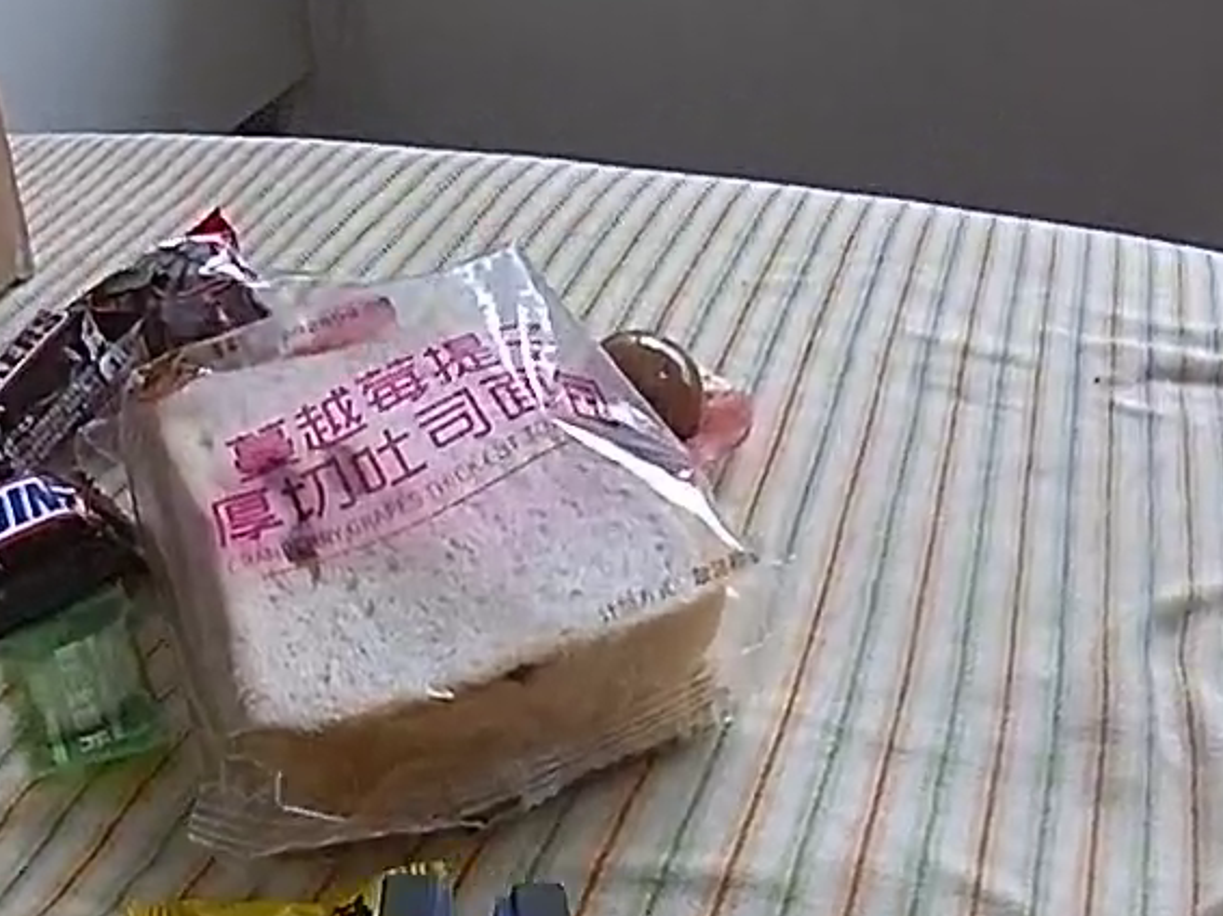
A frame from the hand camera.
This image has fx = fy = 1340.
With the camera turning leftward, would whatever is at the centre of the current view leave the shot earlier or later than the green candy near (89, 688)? earlier
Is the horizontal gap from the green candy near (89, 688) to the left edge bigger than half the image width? no
